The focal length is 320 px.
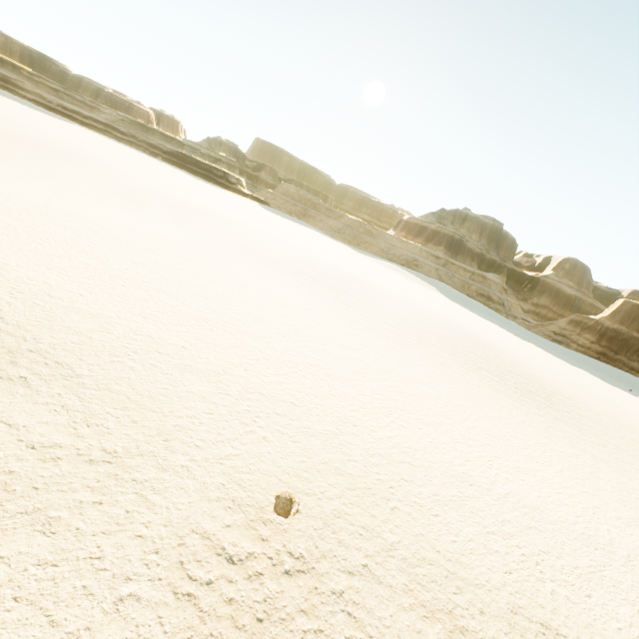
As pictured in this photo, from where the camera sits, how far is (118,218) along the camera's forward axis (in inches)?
774

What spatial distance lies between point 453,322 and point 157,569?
38724mm

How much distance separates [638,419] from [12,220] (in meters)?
47.7

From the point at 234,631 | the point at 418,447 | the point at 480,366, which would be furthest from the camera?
the point at 480,366

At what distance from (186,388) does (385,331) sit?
50.3 feet

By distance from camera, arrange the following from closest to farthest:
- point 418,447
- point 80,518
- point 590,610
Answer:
point 80,518 < point 590,610 < point 418,447

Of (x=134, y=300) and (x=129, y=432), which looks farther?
(x=134, y=300)

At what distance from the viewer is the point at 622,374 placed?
58156 mm

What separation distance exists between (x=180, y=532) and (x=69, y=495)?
5.63 ft

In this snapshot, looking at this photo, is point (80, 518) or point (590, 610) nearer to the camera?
point (80, 518)

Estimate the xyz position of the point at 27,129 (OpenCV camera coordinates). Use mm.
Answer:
(-36105, -23515, 39500)

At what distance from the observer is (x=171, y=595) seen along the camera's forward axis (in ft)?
13.7

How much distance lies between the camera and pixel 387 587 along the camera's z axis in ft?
17.9

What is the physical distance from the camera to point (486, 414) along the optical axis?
14.9 meters

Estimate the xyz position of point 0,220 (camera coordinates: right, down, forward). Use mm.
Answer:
(-12441, -3875, 12461)

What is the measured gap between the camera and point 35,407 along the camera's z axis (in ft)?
19.1

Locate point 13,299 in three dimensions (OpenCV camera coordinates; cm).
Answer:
(-803, -54, 838)

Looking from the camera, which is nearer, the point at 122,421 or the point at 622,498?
the point at 122,421

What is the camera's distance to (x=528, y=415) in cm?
1736

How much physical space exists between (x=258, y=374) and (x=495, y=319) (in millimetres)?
70497

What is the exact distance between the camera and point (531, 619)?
6.04m

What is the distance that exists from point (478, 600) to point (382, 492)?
2.43 meters

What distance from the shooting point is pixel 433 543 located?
6.73 m
